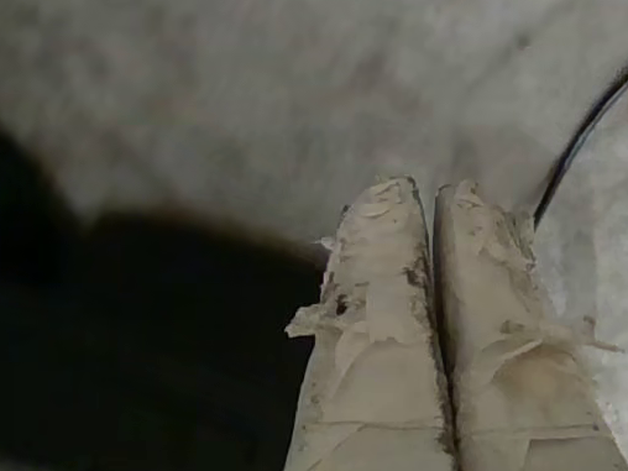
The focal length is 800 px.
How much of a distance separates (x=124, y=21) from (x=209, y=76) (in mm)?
53

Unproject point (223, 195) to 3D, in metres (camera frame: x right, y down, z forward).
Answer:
(-0.057, -0.024, 0.504)

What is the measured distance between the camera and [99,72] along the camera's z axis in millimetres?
456

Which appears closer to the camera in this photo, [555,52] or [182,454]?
[182,454]

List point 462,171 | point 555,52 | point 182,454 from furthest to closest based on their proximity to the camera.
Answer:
point 462,171, point 555,52, point 182,454

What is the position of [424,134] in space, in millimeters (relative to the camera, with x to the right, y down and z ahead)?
(63, -57, 451)

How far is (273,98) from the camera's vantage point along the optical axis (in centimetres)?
45.1

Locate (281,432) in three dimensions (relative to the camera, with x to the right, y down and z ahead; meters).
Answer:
(-0.014, 0.086, 0.345)

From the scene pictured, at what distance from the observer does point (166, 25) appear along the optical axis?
431 mm

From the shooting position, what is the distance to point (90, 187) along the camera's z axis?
0.515 m

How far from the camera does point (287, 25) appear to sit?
0.420 metres

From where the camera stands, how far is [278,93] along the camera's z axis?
44.8 cm

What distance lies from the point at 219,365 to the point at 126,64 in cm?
19.2

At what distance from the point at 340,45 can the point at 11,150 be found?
21.0 centimetres

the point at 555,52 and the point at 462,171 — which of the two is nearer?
the point at 555,52

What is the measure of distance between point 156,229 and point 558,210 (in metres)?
0.252

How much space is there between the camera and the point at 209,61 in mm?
442

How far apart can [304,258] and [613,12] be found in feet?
0.785

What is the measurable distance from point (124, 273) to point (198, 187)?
70 mm

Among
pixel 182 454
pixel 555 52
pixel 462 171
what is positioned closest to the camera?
pixel 182 454

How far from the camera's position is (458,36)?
409 mm

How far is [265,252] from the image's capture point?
0.512 m
